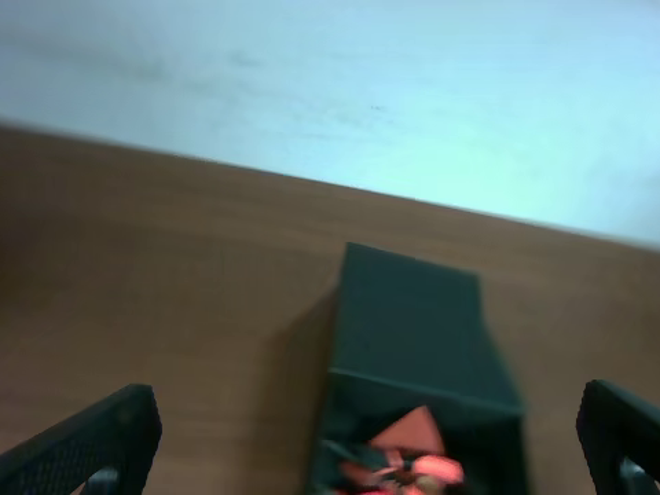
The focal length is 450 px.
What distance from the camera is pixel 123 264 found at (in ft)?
1.816

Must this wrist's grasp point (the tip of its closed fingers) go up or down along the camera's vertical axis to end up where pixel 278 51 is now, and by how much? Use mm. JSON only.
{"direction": "up", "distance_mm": 284}

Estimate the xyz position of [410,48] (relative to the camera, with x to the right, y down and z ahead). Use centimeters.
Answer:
(10.2, -25.1, 55.6)

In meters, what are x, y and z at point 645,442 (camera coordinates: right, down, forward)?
(0.052, 0.032, 0.069)

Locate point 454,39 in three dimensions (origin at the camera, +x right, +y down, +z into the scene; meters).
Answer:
(0.155, -0.259, 0.541)

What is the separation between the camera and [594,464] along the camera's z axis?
3.35 inches

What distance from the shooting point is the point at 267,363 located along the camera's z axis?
0.499m

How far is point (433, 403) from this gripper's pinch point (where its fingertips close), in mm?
365

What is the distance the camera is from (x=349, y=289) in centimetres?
57.6

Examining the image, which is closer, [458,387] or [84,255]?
[458,387]

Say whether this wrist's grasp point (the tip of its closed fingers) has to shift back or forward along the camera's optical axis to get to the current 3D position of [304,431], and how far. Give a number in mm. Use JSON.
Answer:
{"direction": "forward", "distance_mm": 362}

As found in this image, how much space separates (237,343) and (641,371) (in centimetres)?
53.9

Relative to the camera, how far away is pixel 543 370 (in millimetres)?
551

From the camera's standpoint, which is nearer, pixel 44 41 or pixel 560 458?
pixel 560 458

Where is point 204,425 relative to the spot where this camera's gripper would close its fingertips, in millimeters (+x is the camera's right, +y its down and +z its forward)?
(-130, 140, 352)

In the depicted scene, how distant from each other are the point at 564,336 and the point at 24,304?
2.160 feet

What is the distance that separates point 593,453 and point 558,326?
1.925 ft

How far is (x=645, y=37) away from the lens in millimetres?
511

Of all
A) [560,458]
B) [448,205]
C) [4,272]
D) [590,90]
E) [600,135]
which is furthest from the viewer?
[448,205]

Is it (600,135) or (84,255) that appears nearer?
(84,255)

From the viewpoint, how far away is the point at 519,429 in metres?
0.413

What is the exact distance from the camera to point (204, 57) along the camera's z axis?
1.943 ft

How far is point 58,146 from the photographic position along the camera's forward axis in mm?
669

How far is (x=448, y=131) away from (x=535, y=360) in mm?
340

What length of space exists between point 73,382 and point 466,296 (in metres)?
0.471

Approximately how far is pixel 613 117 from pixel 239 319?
1.885 feet

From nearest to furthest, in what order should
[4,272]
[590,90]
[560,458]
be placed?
[560,458], [4,272], [590,90]
